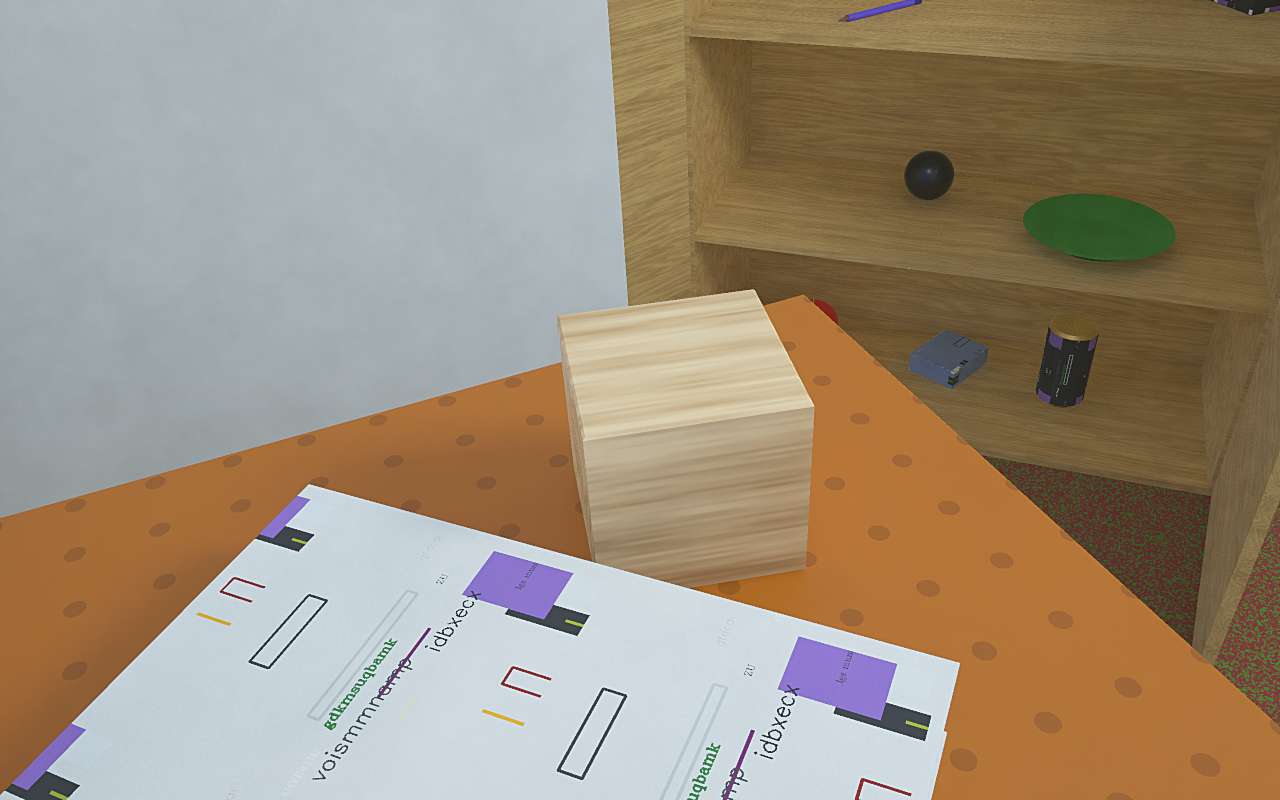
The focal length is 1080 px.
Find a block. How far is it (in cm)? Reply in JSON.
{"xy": [688, 439], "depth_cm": 28.0}
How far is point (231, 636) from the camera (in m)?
0.272
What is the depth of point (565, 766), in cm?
23.6
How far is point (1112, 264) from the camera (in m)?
1.328
